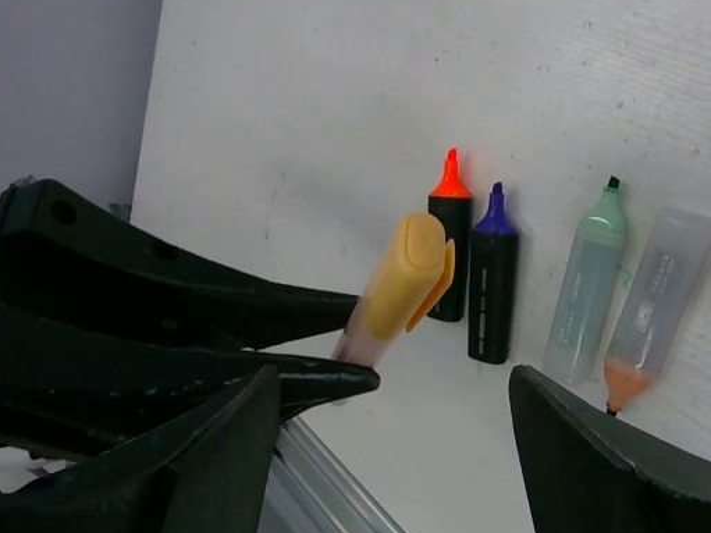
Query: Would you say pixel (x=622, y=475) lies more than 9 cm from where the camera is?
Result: no
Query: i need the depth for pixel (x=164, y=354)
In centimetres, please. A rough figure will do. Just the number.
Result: 17
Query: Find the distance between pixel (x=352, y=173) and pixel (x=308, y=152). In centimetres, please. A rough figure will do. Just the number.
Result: 5
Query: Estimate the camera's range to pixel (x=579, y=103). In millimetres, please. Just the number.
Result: 263
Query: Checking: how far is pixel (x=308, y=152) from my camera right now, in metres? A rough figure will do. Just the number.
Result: 0.42
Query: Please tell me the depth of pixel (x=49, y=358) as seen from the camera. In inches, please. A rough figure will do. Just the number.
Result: 6
